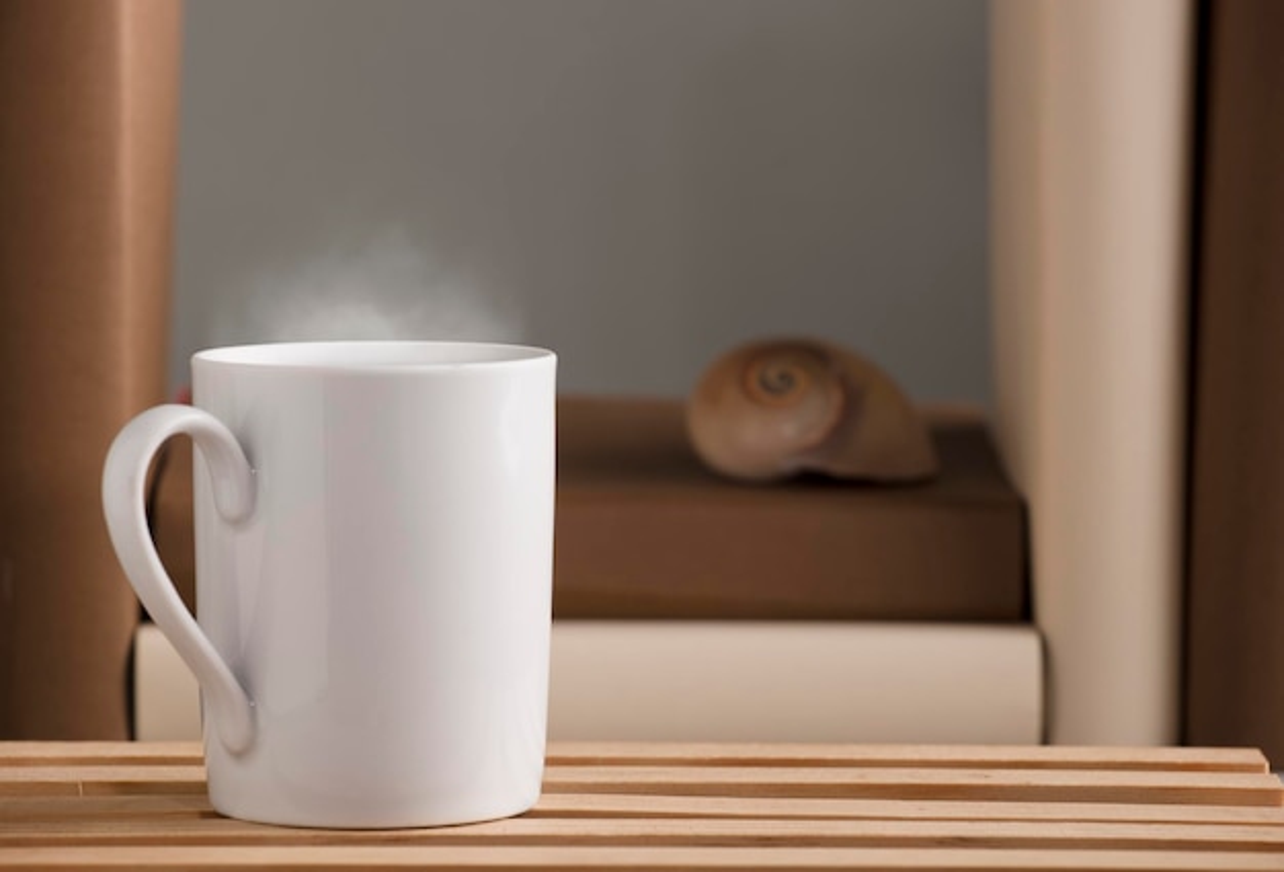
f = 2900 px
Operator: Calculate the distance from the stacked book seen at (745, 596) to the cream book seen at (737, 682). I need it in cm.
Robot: About 2.9 cm, straight-line.
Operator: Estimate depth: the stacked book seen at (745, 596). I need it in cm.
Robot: Maybe 81.2 cm.
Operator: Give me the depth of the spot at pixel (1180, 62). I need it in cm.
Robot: I'd say 77.7 cm.
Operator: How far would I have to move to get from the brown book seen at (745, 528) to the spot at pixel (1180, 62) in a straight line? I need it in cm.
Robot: It comes to 17.5 cm.
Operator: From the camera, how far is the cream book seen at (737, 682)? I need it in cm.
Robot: Looks like 79.3 cm.
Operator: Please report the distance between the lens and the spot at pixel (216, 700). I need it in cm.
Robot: Estimated at 52.2 cm.
